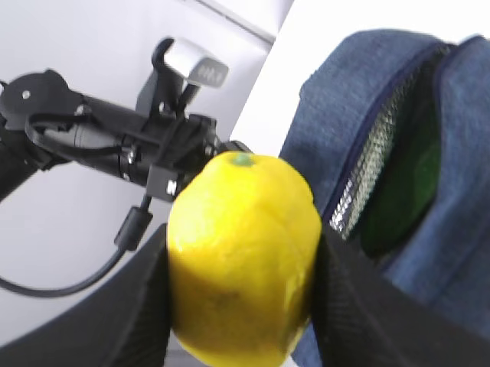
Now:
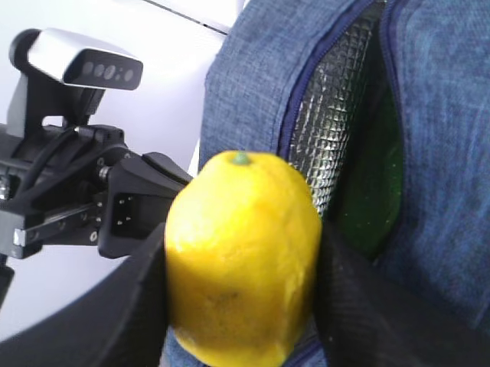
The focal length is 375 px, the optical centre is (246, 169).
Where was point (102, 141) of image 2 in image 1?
[206, 126]
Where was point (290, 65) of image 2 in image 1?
[372, 89]
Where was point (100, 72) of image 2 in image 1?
[206, 73]
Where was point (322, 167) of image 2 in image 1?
[373, 164]
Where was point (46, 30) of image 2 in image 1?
[178, 39]
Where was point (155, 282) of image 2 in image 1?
on the gripper
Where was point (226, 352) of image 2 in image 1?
moved
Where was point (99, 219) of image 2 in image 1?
hidden
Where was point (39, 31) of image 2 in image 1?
[173, 40]
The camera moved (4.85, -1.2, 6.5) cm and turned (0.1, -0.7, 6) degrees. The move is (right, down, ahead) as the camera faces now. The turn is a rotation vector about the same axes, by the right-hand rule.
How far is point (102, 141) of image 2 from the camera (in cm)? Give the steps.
Same point in image 1: (206, 126)
Lens distortion: small
With the camera's turn undone = (206, 126) rotated by (-0.1, 0.7, -6) degrees = (206, 131)
Parallax in x = 206 - 102 = 104 px
Pixels from centre = 206 - 246 = -40 px
Depth = (focal length * move right - pixels from centre * move ahead) / parallax = (375 * 4.85 - (-40) * 6.5) / 104 = (1818.75 - (-260)) / 104 = 2078.75 / 104 = 20.0 cm
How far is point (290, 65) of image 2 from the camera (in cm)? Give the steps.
Same point in image 1: (372, 89)
Lens distortion: small
With the camera's turn undone = (372, 89) rotated by (-0.1, 0.7, -6) degrees = (368, 76)
Parallax in x = 368 - 290 = 78 px
Pixels from centre = 368 - 246 = 122 px
Depth = (focal length * move right - pixels from centre * move ahead) / parallax = (375 * 4.85 - 122 * 6.5) / 78 = (1818.75 - 793) / 78 = 1025.75 / 78 = 13.2 cm
